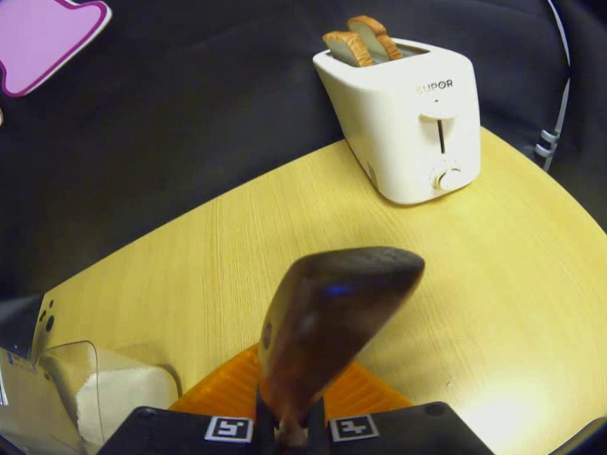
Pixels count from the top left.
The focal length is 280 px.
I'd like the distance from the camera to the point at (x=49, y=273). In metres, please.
roughly 0.434 metres

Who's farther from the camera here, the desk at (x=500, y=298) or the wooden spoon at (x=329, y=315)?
the desk

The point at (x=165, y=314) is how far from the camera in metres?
roughly 0.328 metres

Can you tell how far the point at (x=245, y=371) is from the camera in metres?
roughly 0.104 metres

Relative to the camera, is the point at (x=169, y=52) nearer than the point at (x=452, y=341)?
no

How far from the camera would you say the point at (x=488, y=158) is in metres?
roughly 0.293 metres

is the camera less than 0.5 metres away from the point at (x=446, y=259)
yes

